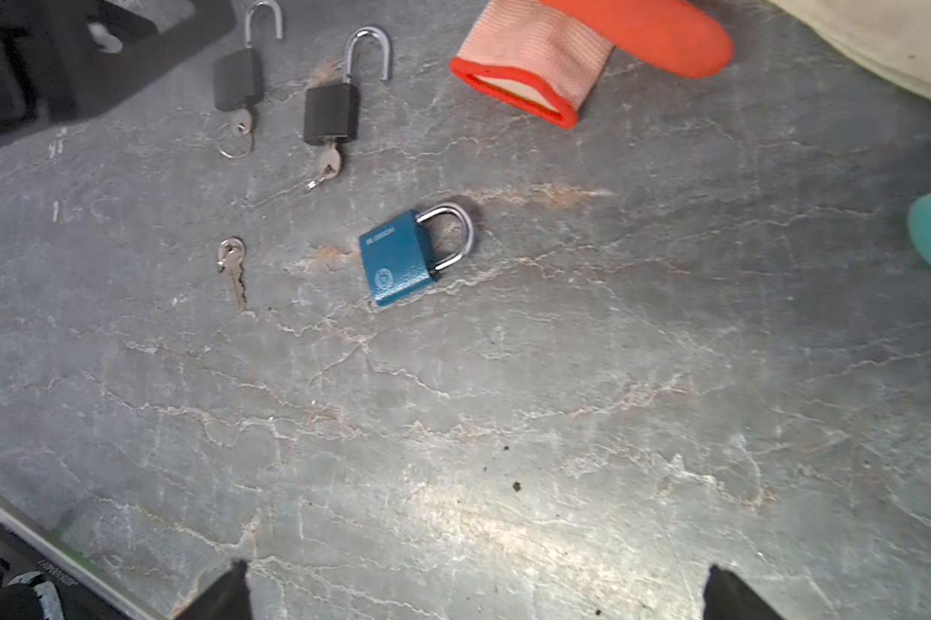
[request] To list the blue padlock ahead of the key at pixel (230, 251) when naming things across the image from one edge to the other, which edge, left or right, do you begin at?
[reply] right
[request] Would it be a mistake to describe the key at pixel (230, 251) as being to the right of the blue padlock in this photo?
[reply] yes
